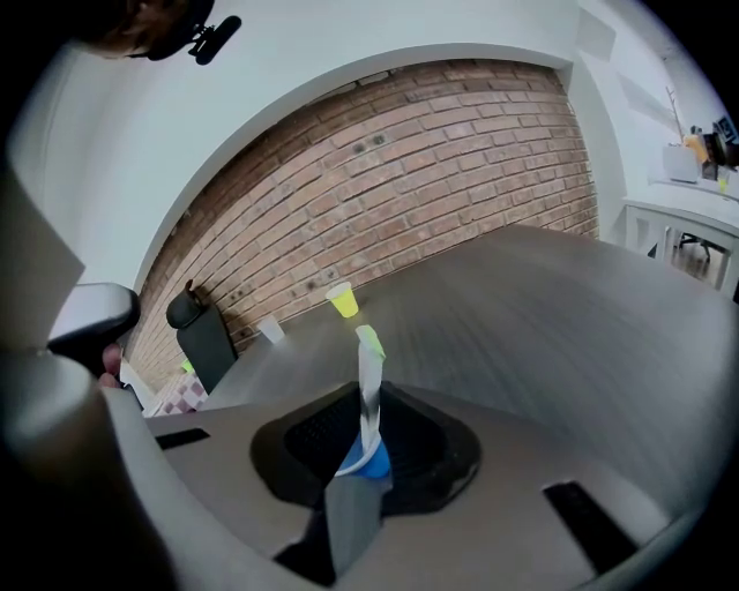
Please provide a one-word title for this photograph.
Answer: Workspace
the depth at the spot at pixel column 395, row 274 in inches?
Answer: 23.0 inches or so.
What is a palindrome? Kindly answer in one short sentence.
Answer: A palindrome is a word or phrase that reads the same forwards and backwards.
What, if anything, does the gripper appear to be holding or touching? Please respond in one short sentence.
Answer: The gripper appears to be touching a slender, whitish object with a light green tip and a blue part at its base.
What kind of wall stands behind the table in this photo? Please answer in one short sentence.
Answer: A wall of reddish-brown bricks stands behind the table.
